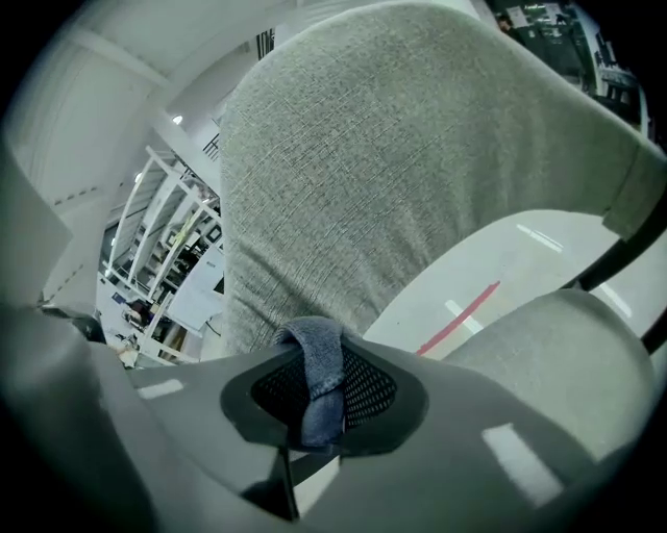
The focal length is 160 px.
How much further from the camera does the spot at pixel (215, 146) appear to be than the spot at pixel (310, 233) (centimetres)?
Answer:
484.0 centimeters
Ranking the spot at pixel (348, 257) and the spot at pixel (273, 298) by distance from the camera, which comes out farther?
Answer:
the spot at pixel (348, 257)
Camera-to-spot at pixel (368, 273) range (centimetres)?
Answer:
14.4 centimeters
From the camera, how far is the spot at pixel (320, 292) (centimetres)?
Answer:
12.6 centimeters
